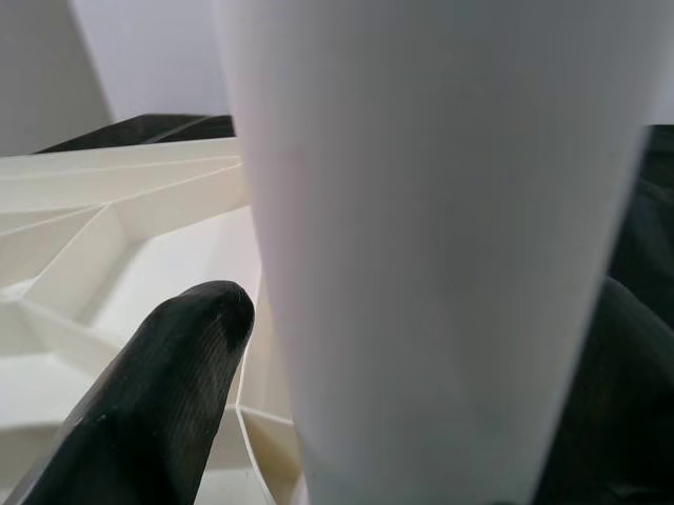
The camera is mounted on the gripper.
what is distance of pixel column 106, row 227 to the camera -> 27.3 centimetres
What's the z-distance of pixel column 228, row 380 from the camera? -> 7.8 centimetres
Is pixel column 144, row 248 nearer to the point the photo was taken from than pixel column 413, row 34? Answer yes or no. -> no
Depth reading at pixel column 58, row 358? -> 19.7 centimetres
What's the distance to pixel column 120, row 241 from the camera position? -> 27.8 centimetres
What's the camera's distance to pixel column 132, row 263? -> 26.2 centimetres
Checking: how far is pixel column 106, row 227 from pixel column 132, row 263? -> 3.4 centimetres
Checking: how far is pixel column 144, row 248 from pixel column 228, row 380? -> 22.7 centimetres
